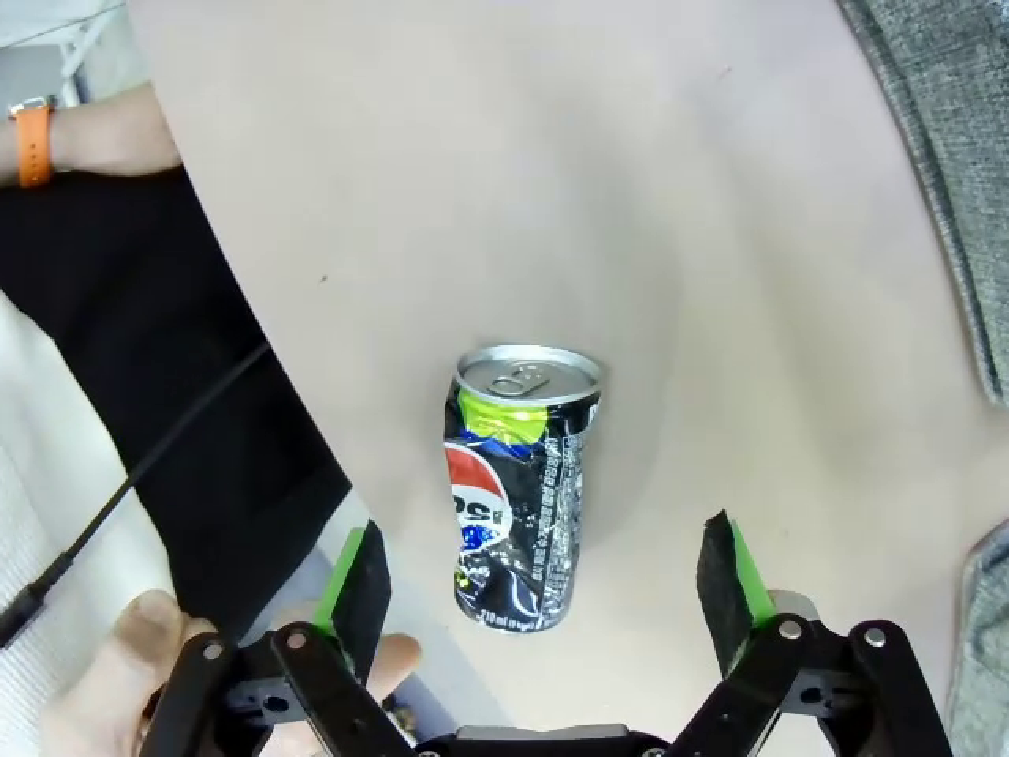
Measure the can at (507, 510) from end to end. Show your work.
True span ≈ 11.2 cm
Opposite edges: (491, 627), (530, 346)
Span in pixels = sqrt((530 - 491)^2 + (627 - 346)^2) = 284 px
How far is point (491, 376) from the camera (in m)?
0.195
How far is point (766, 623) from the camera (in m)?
0.094
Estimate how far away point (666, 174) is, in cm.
18.0
